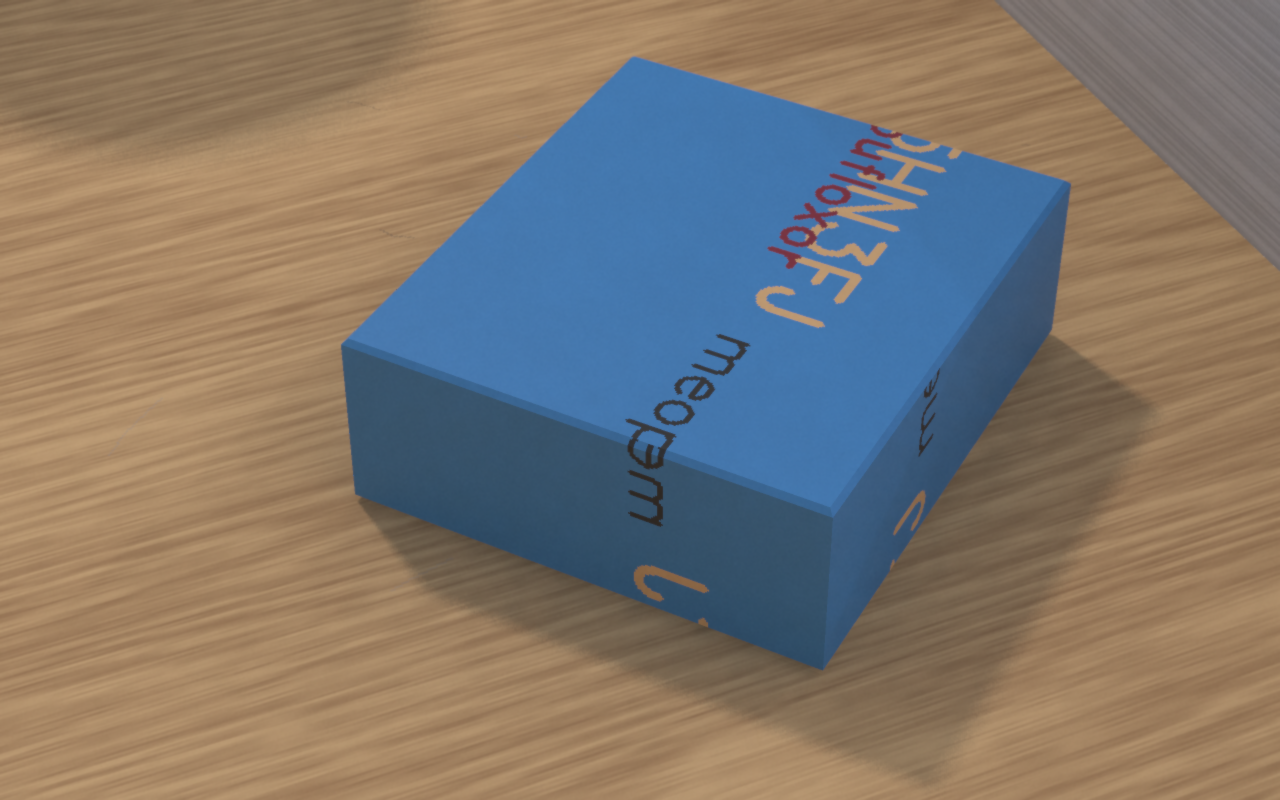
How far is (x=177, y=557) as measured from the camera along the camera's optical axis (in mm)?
356

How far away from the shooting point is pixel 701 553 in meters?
0.336

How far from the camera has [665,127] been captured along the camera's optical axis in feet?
1.269

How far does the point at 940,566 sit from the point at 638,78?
9.5cm

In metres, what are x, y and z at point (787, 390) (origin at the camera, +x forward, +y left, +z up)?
(0.339, -0.020, 0.001)

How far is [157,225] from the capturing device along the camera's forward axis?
417mm

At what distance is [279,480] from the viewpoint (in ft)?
1.209

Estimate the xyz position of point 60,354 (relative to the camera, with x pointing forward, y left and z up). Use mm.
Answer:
(391, 89, 7)

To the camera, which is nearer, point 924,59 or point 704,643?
point 704,643

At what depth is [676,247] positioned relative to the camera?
0.363 metres

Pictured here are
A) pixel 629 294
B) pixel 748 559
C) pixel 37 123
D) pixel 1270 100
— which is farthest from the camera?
pixel 37 123

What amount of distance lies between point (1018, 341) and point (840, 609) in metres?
0.062

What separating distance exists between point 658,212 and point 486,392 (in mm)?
47

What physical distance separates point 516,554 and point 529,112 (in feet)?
0.371

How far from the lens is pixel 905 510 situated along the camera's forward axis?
13.79 inches

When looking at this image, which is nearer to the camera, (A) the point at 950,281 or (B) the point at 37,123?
(A) the point at 950,281

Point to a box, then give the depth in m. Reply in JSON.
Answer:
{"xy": [710, 352], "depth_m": 0.345}

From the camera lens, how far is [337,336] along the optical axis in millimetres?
394
